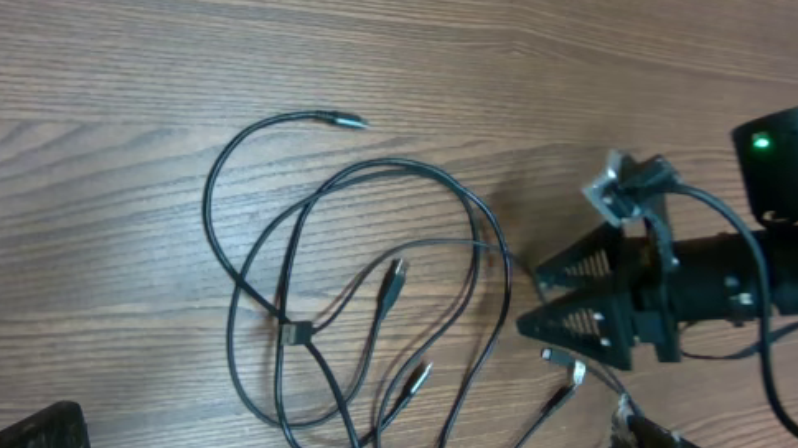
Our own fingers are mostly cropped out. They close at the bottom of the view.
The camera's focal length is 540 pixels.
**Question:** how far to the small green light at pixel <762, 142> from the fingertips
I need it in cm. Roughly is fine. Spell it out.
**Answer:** Thirty-six centimetres.

